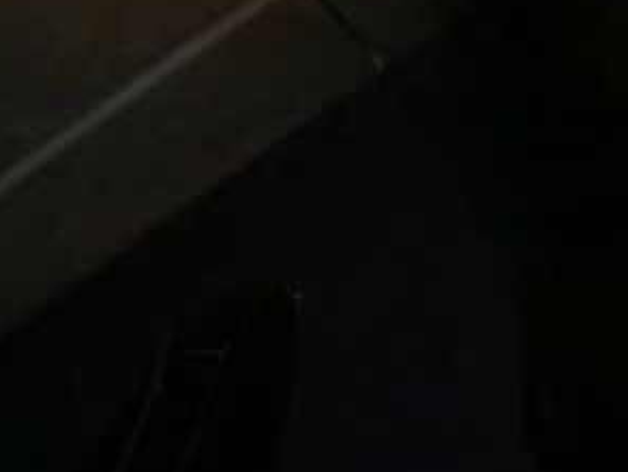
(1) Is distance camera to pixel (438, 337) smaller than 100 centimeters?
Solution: Yes
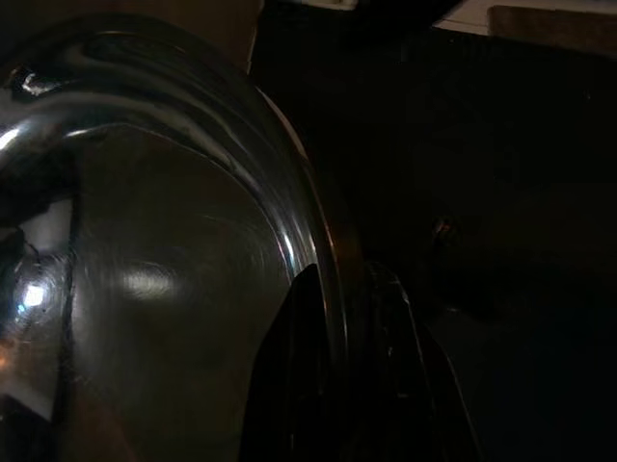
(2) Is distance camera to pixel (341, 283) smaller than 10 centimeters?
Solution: Yes
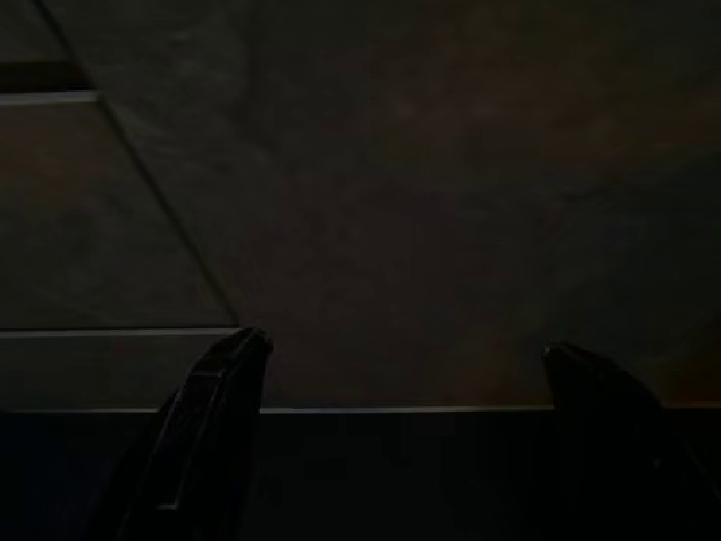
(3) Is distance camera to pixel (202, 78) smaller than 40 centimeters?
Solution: Yes
